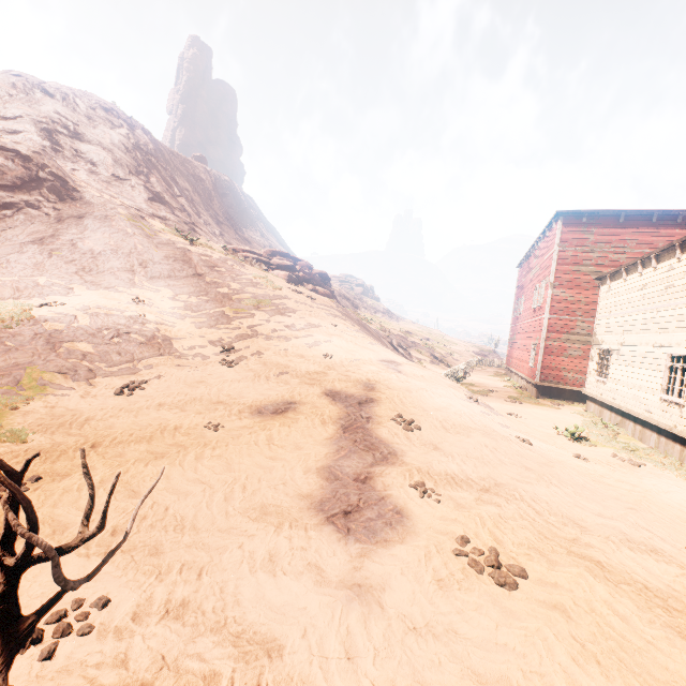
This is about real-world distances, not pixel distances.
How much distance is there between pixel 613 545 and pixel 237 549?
17.9 feet

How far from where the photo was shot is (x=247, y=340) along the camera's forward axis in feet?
41.0

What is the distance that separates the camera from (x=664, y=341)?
11.9 m

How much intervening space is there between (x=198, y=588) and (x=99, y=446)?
13.8ft

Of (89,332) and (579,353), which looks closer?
(89,332)

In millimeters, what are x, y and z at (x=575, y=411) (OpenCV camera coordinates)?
(12125, 3556, 17922)

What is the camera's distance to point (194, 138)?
2936 inches

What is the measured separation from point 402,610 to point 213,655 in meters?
1.84

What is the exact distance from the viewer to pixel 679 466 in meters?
10.1

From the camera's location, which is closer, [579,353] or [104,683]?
[104,683]

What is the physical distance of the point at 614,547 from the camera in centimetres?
511

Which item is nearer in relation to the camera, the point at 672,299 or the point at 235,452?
the point at 235,452

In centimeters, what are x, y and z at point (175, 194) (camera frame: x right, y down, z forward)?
(-1681, -1488, 3438)

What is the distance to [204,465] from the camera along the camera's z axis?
6.01 meters

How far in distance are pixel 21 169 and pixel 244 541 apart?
21598 millimetres

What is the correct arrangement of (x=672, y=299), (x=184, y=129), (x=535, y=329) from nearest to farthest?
1. (x=672, y=299)
2. (x=535, y=329)
3. (x=184, y=129)

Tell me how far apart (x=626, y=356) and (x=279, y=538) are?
1640 centimetres

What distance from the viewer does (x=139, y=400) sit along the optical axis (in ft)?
27.7

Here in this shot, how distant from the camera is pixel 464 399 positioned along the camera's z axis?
11672 mm

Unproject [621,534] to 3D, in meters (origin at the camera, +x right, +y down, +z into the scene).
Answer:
(4.47, 3.08, 5.52)

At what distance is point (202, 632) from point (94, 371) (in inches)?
335

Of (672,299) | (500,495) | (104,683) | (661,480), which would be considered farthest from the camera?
(672,299)

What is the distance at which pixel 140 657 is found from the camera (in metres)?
2.81
